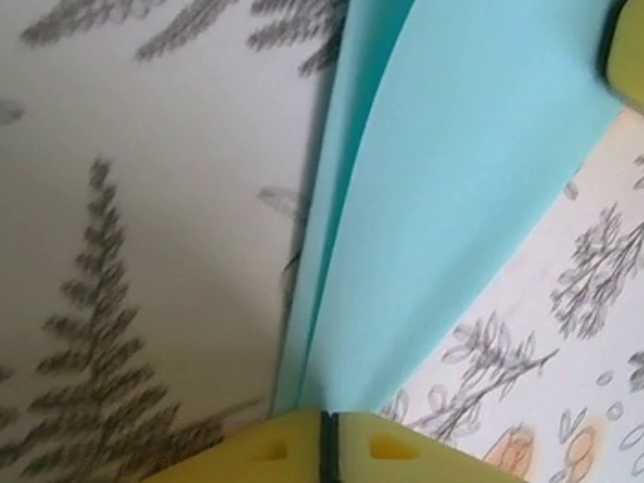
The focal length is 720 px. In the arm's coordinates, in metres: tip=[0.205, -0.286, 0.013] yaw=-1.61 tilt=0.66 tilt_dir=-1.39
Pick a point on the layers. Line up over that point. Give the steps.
Layers: pixel (472, 97)
Where the gripper would land: (316, 439)
Offset right in the image ≈ 0.025 m
Offset up in the image ≈ 0.044 m
Image right, in the arm's axes = (cos(yaw), sin(yaw)) = (cos(-1.61), sin(-1.61)) = (-0.039, -0.999)
Image up, in the arm's axes = (-sin(yaw), cos(yaw)) = (0.999, -0.039)
Move = offset right × image right + offset up × image up = 0.025 × (-0.039, -0.999) + 0.044 × (0.999, -0.039) = (0.043, -0.027) m
Goal = tip + move = (0.205, -0.286) + (0.043, -0.027) = (0.248, -0.313) m
Length of the move = √(0.043² + (-0.027)²) = 0.051 m
Already lined up (within 0.02 m)? 0.051 ≥ 0.02, so no
